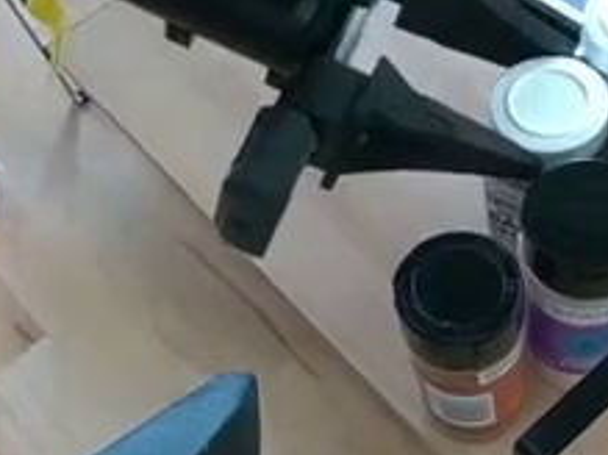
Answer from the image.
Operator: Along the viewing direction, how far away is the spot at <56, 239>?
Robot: ~21.3 in
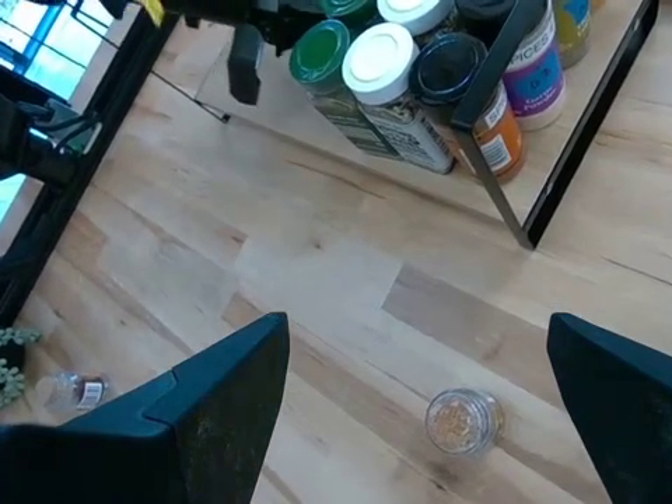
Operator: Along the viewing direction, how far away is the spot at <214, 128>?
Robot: ~22.5 in
